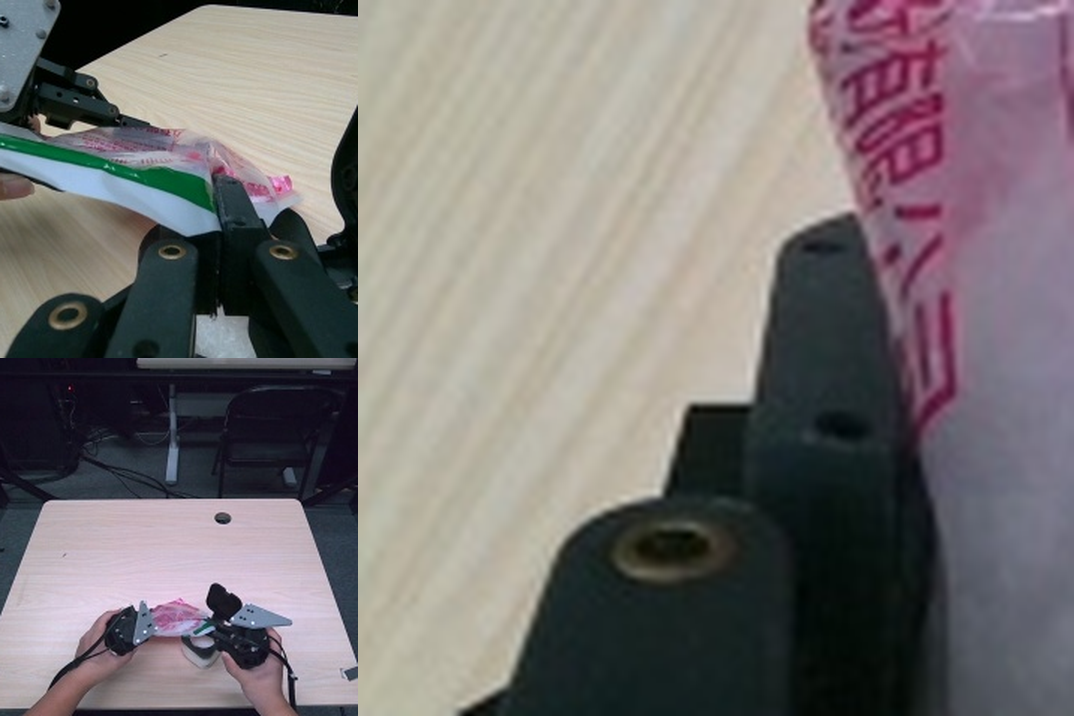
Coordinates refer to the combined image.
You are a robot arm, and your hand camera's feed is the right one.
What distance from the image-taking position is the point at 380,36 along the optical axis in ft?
0.87

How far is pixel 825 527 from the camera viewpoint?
84 millimetres

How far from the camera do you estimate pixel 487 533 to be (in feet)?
0.67

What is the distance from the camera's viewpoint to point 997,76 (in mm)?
102

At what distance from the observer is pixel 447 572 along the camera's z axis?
206 mm

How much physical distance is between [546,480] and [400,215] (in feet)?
0.20

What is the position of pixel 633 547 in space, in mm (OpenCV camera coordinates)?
(-4, 10, 77)

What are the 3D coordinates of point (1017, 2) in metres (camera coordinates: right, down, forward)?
(0.023, -0.027, 0.107)

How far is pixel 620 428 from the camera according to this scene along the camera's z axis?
0.20 m

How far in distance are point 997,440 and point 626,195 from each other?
0.448 ft

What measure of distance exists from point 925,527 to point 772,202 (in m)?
0.12

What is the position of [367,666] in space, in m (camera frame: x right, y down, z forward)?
(-0.047, 0.042, 0.208)

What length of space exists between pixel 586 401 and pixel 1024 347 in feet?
0.40

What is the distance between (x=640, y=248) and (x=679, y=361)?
0.02m

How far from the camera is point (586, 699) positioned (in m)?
0.07

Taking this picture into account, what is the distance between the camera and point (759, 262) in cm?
19.6

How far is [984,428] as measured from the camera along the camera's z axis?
0.279 feet
